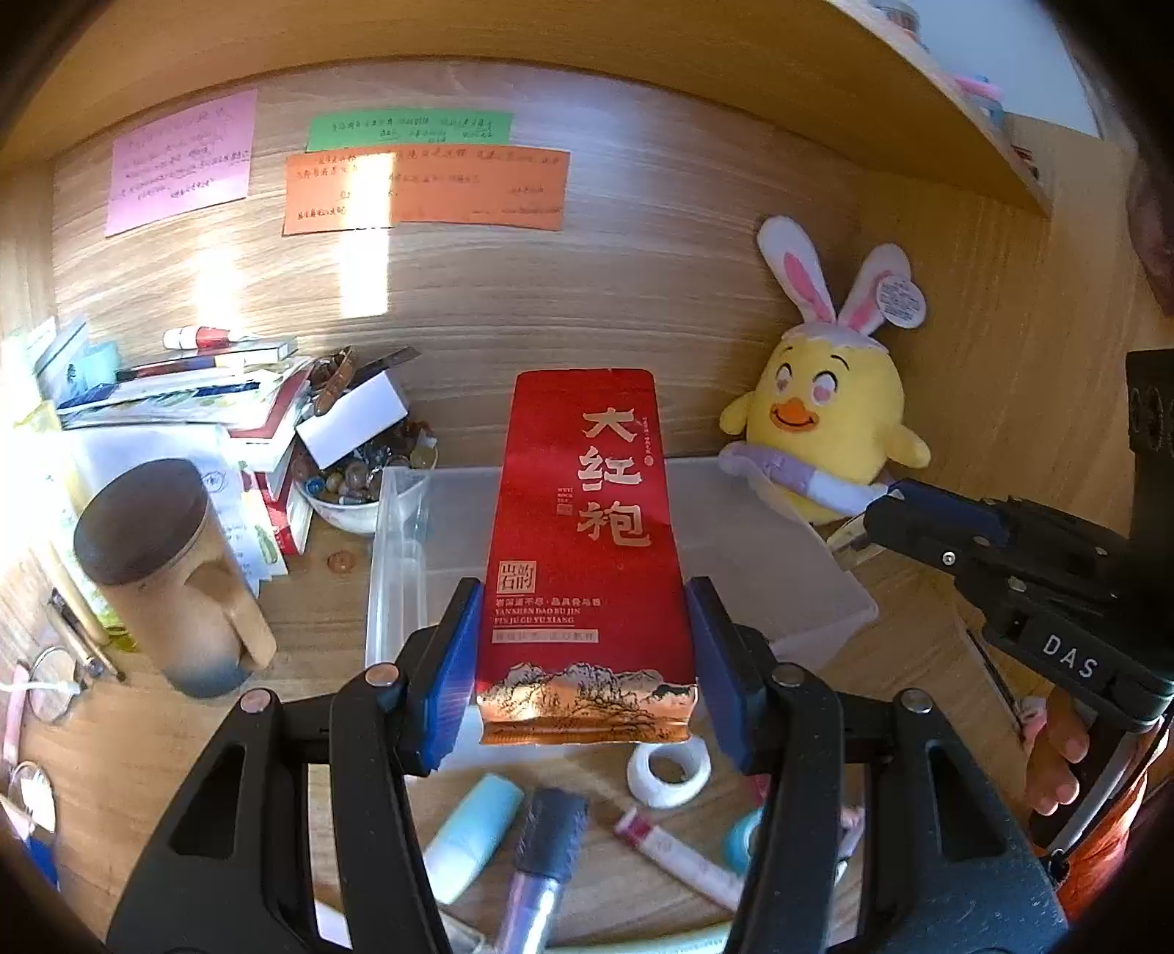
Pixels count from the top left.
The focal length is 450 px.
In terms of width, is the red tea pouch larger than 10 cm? No.
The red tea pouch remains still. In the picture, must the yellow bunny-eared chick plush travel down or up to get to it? down
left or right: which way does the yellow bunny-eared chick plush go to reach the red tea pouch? left
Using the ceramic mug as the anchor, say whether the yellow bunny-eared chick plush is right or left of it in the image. right
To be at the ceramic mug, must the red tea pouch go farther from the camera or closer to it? farther
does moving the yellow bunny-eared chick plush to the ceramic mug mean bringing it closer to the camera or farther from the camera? closer
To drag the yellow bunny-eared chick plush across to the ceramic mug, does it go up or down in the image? down
